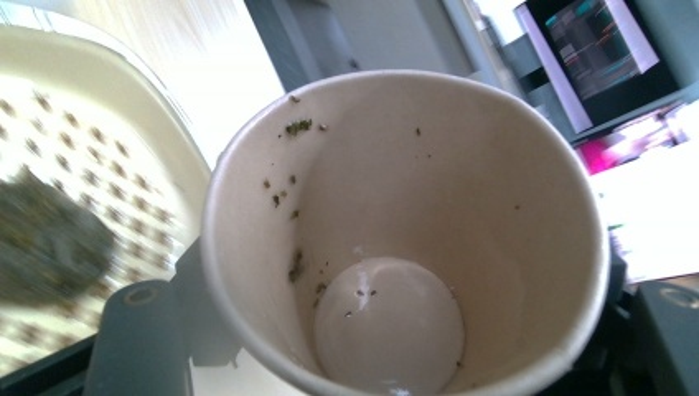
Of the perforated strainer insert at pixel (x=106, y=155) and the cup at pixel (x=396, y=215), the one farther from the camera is the perforated strainer insert.
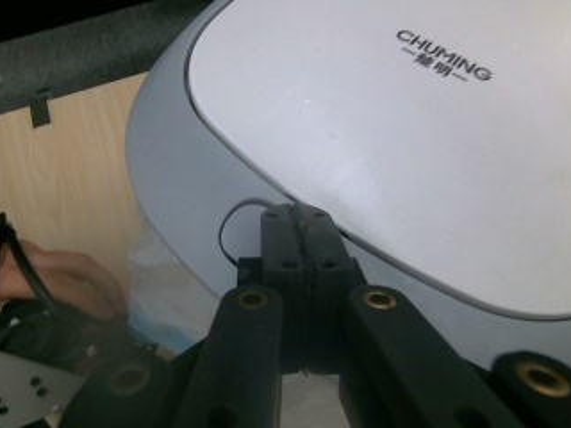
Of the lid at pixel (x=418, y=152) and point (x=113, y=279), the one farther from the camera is point (x=113, y=279).
